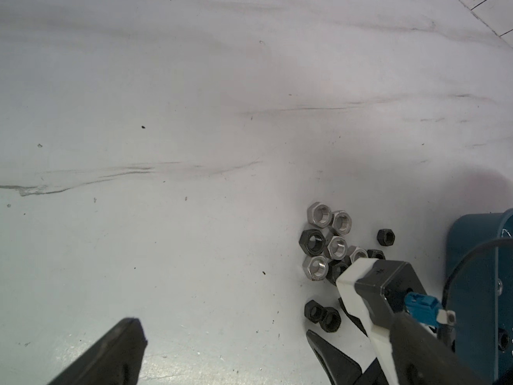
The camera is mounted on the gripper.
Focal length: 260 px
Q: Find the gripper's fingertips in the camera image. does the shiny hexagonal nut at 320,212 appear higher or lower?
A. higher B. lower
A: A
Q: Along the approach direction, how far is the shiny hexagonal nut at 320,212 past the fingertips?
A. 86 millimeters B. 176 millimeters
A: B
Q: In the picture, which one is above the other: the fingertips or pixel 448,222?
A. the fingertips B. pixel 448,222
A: B
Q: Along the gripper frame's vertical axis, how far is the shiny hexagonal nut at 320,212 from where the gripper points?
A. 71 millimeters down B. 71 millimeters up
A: A
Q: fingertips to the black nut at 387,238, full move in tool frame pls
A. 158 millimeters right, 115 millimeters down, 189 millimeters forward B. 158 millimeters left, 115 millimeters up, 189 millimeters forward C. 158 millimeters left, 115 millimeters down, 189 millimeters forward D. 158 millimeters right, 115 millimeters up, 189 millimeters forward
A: A
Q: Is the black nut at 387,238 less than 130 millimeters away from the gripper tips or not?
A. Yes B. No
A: B
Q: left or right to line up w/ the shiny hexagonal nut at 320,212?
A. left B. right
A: B
